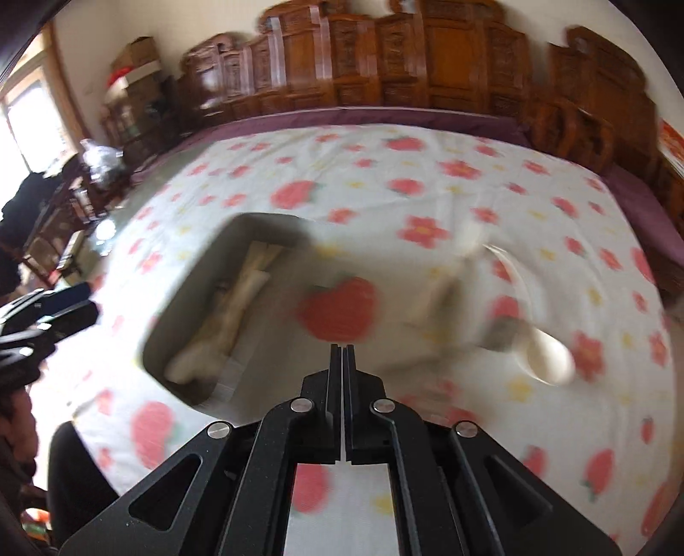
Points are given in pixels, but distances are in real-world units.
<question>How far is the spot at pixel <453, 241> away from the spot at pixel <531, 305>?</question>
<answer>11.7 cm</answer>
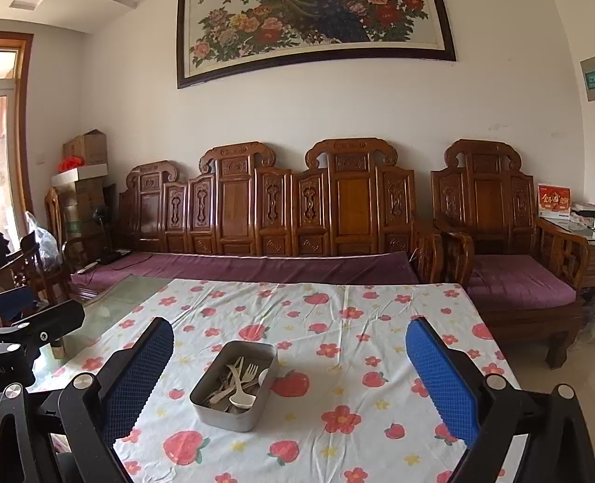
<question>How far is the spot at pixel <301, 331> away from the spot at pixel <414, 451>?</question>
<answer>43.7 cm</answer>
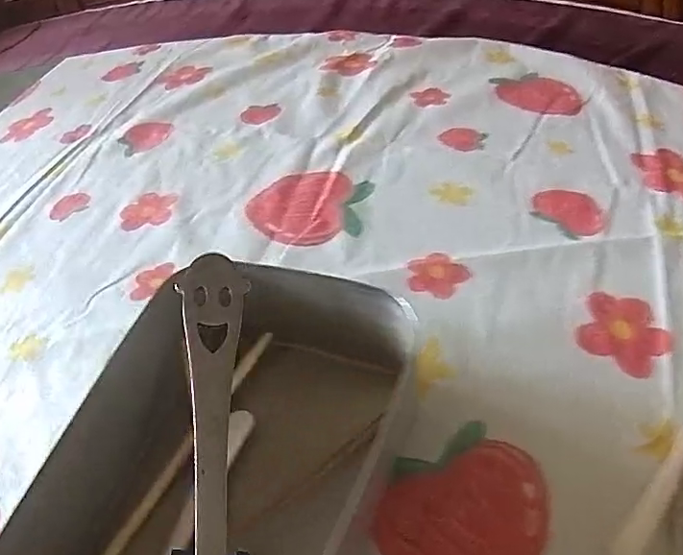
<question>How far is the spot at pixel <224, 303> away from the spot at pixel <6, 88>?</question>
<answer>76.1 cm</answer>
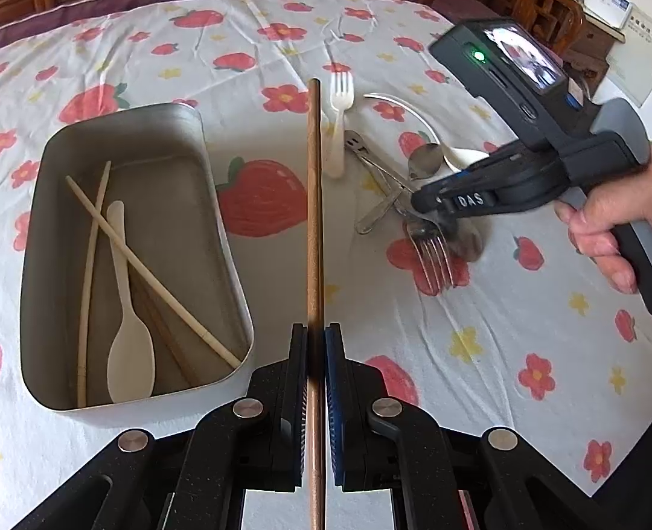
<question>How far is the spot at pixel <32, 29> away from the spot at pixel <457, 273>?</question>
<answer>115.2 cm</answer>
